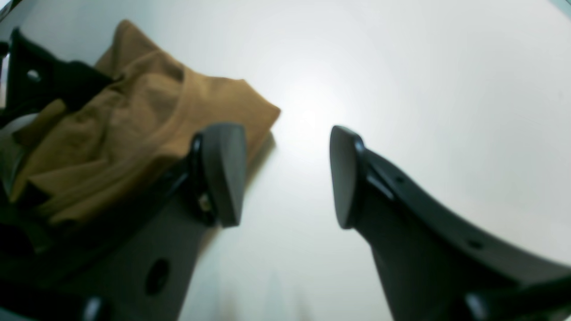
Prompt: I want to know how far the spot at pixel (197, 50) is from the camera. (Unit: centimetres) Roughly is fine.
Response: Estimated at 27cm.

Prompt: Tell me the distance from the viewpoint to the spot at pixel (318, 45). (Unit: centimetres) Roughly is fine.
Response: Roughly 27cm from the viewpoint.

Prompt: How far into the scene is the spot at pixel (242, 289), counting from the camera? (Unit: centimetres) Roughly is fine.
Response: Estimated at 19cm.

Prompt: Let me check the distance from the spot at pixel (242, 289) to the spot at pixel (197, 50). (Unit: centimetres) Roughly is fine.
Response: Best guess: 25cm.

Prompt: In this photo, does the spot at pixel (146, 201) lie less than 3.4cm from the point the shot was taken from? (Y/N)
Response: N

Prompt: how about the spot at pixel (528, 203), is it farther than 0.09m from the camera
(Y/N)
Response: Y

